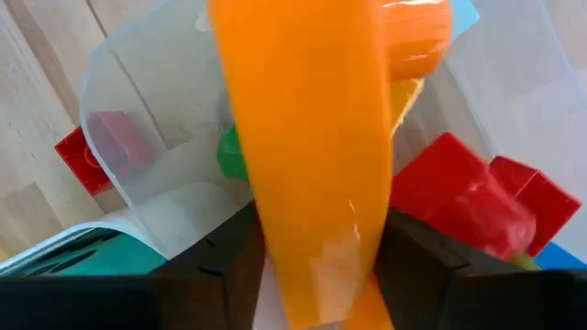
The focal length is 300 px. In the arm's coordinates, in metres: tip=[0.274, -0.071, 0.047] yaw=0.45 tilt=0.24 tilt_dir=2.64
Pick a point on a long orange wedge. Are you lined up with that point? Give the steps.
Long orange wedge: pixel (307, 157)
Spot straight below the gripper: (321, 215)
Gap right in the image ≈ -0.002 m
Gap up in the image ≈ 0.026 m
Image right, in the arm's axes = (cos(yaw), sin(yaw)) = (cos(0.45), sin(0.45)) = (0.900, 0.435)
Image up, in the arm's axes = (-sin(yaw), cos(yaw)) = (-0.435, 0.900)
Move = gap right · image right + gap up · image up = -0.002 · (0.900, 0.435) + 0.026 · (-0.435, 0.900) = (-0.013, 0.023) m
Goal = tip + move = (0.274, -0.071) + (-0.013, 0.023) = (0.261, -0.048) m
Length of the move = √((-0.013)² + 0.023²) = 0.026 m
Lined up (within 0.02 m)? 0.026 ≥ 0.02, so no
